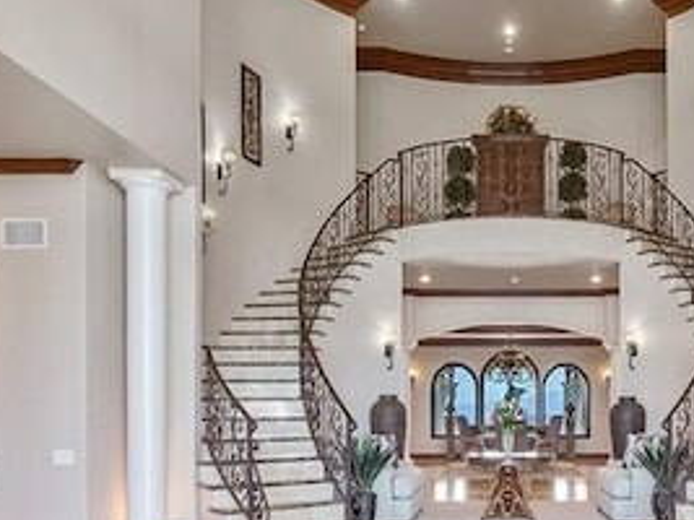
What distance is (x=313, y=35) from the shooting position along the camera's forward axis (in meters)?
13.6

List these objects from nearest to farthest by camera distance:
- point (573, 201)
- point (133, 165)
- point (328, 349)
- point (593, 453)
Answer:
point (133, 165)
point (328, 349)
point (573, 201)
point (593, 453)

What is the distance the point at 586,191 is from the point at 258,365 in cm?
729

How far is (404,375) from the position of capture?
14263 millimetres

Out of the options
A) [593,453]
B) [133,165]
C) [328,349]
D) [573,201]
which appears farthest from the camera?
[593,453]

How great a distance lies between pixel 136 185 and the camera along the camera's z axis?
8.64 meters

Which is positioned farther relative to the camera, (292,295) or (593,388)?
(593,388)

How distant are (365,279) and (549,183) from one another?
182 inches

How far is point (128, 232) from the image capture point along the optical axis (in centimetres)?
873

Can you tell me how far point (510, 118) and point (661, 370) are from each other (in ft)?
18.3

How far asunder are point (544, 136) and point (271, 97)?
4834 millimetres

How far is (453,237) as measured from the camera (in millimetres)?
12734

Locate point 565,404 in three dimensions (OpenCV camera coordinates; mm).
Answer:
(5790, 3837, 23056)

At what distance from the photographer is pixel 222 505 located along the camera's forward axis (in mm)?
8957

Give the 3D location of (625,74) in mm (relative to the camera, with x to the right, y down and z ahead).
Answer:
(5051, -3391, 15709)

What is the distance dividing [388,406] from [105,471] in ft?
15.9

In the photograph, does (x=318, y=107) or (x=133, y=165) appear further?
(x=318, y=107)

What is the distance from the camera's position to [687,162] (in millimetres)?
13133

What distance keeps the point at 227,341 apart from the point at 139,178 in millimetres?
3886

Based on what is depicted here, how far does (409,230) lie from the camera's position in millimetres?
12781

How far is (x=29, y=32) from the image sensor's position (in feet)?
19.7

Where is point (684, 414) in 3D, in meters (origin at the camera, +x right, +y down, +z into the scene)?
(3.93, 1.81, 9.90)

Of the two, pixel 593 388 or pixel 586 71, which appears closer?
pixel 586 71
